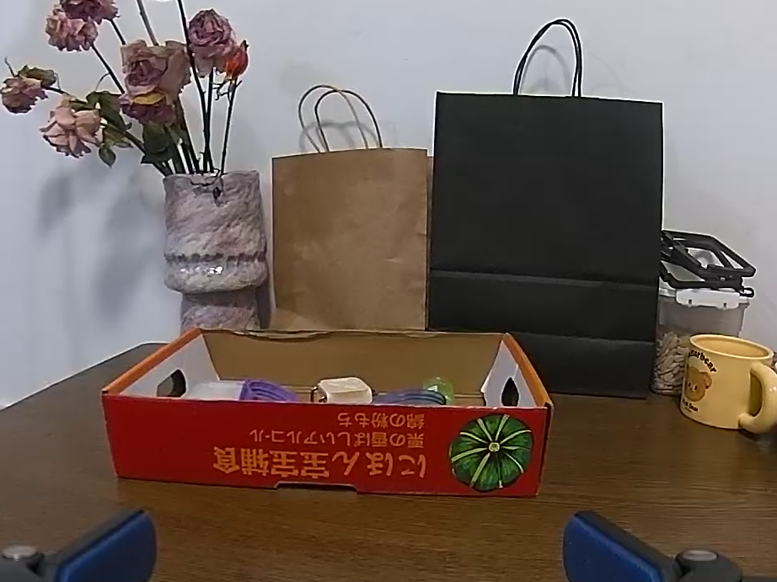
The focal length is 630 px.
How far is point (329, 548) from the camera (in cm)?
38.2
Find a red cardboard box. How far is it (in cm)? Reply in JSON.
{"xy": [479, 445], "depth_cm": 43.2}
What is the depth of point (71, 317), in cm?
97.4
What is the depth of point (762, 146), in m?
0.644
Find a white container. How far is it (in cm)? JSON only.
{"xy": [689, 312], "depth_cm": 62.7}
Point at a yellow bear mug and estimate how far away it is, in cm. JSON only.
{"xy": [731, 381], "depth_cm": 54.6}
